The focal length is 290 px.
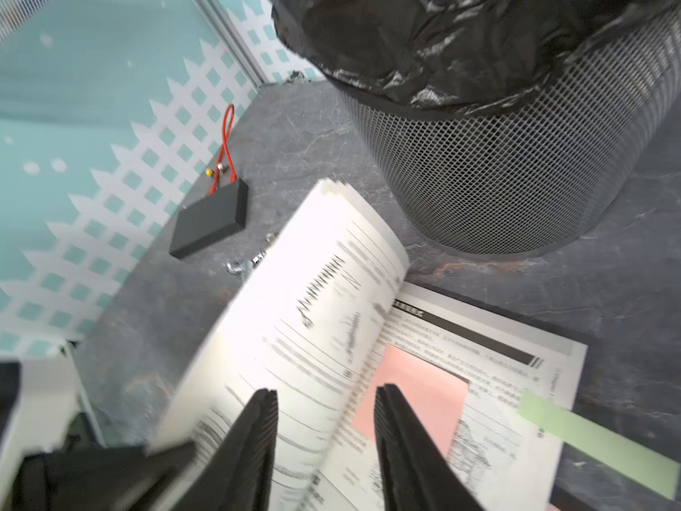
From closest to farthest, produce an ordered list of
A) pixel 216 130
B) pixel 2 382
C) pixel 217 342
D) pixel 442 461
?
pixel 442 461, pixel 2 382, pixel 217 342, pixel 216 130

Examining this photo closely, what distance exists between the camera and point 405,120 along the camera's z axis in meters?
0.171

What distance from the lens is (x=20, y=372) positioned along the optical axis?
118 mm

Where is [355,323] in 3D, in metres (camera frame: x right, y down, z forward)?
(0.012, 0.052, 0.240)

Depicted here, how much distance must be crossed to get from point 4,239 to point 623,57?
31.16 inches

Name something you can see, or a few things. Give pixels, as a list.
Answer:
- pink sticky note [414, 398]

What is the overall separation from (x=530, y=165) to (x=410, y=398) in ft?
0.643

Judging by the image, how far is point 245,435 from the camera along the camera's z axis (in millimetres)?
71

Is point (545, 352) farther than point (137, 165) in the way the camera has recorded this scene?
No

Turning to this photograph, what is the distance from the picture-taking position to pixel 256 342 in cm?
21.2

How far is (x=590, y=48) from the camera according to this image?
0.373 feet

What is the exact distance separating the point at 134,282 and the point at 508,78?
67.4cm

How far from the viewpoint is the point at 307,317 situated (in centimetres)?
22.1

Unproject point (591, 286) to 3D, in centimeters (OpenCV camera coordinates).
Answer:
(21.2, 2.4, 25.5)

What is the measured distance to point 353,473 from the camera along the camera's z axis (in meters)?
0.252

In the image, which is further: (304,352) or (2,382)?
(304,352)

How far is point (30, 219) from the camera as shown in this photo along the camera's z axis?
48.7cm

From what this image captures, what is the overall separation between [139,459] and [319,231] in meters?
0.187
